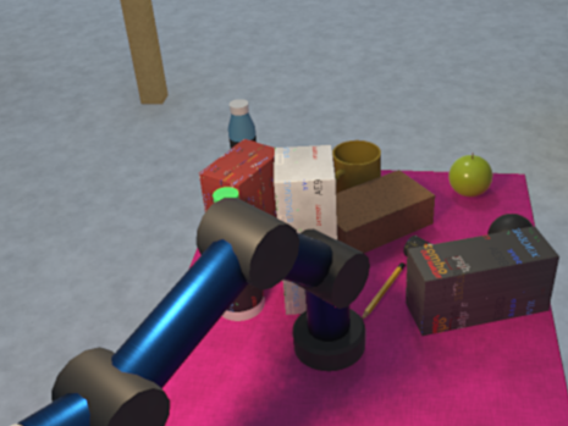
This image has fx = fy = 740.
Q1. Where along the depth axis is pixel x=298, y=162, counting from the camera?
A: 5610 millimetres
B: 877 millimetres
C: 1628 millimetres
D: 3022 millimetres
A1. B: 877 millimetres

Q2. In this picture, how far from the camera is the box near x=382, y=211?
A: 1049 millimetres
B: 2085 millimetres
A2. A: 1049 millimetres

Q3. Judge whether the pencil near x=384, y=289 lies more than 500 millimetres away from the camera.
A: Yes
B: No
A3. A: Yes

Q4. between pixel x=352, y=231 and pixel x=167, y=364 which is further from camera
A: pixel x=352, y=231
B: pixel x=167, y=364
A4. A: pixel x=352, y=231

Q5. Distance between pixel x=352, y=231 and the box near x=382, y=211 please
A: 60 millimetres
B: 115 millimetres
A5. A: 60 millimetres

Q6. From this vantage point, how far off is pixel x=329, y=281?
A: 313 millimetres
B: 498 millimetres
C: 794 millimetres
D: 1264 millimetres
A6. C: 794 millimetres

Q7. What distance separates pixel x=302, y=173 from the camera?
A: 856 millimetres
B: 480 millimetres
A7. A: 856 millimetres

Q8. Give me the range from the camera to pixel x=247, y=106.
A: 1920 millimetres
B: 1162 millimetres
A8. B: 1162 millimetres

